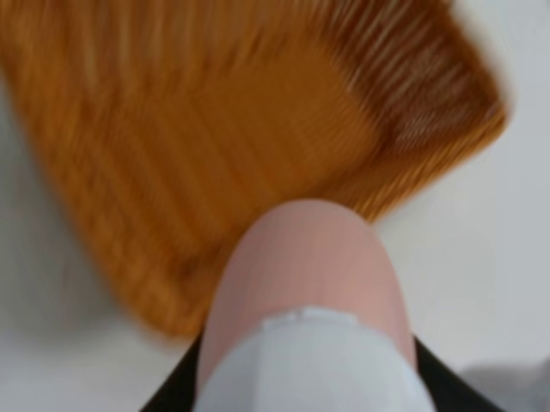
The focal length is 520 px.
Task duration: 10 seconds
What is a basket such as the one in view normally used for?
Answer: It is normally used for holding or carrying small items.
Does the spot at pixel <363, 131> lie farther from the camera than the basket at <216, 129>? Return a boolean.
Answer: True
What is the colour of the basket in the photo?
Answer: Orange-brown
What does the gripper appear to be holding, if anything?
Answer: A rounded pink and white object
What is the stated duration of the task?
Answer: 10 seconds
